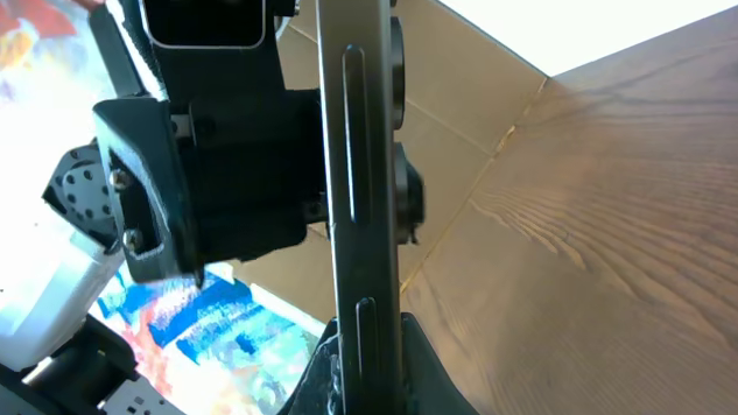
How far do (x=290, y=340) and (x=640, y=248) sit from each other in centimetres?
84.5

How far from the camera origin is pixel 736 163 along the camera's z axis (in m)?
0.32

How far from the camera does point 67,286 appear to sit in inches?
11.99

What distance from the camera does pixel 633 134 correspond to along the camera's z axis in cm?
46.7

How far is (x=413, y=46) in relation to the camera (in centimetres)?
85.8

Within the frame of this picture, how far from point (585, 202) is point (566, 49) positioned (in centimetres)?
39.9

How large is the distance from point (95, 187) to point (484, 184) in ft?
2.52

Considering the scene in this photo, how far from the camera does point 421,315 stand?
773 millimetres

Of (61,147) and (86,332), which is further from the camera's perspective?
(61,147)

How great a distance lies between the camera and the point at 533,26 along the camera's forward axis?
72.1 cm

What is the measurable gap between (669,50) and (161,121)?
24.34 inches

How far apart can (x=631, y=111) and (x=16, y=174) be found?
1.30 meters

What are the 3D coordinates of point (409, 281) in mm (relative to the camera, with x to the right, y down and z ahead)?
(103, 188, 961)

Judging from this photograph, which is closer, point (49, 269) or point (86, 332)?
point (49, 269)

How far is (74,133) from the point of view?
92.1 cm

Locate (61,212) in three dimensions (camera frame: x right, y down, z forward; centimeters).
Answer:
(-21.9, 0.4, 26.4)

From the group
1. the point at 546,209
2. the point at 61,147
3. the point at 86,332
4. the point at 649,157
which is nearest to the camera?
the point at 86,332

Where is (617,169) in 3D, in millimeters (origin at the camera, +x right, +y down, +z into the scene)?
(300, -46, 457)

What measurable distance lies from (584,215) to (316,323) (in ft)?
2.34

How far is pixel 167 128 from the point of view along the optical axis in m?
0.14

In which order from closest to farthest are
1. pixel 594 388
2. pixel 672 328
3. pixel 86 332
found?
pixel 672 328 → pixel 594 388 → pixel 86 332

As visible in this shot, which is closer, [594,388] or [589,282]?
[594,388]

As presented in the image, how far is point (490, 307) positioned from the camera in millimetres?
550
